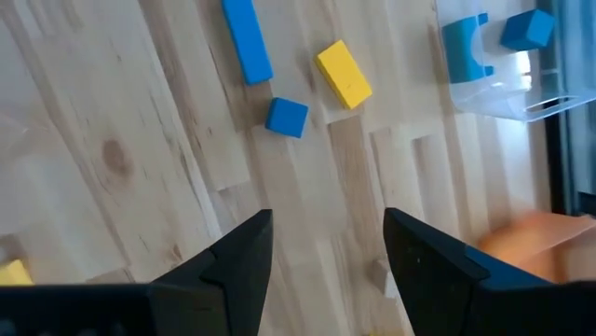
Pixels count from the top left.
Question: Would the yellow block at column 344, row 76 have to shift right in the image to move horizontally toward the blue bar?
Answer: no

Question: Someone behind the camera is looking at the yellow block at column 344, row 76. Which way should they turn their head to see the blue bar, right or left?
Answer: left

